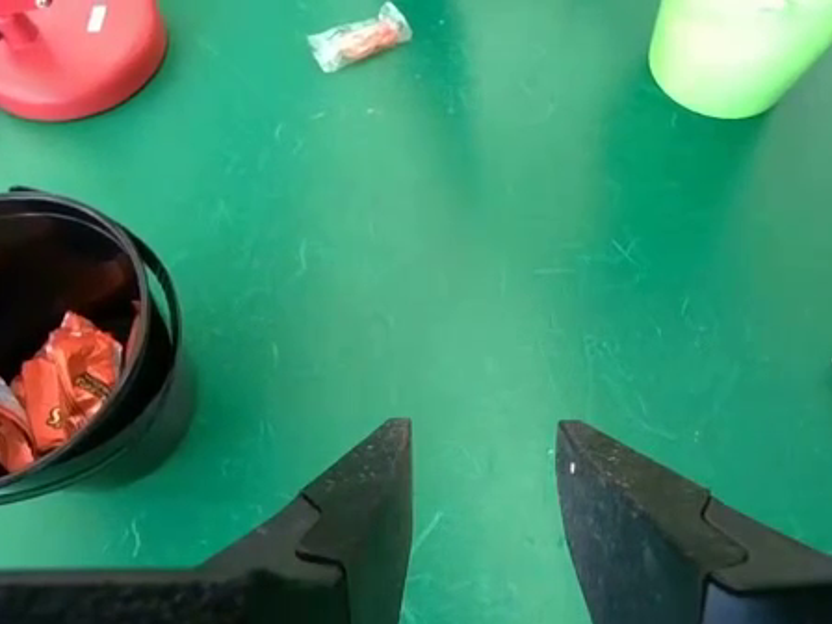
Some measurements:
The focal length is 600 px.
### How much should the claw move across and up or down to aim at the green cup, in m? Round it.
Right 0.19 m, up 0.10 m.

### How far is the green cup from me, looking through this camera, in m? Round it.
About 0.40 m.

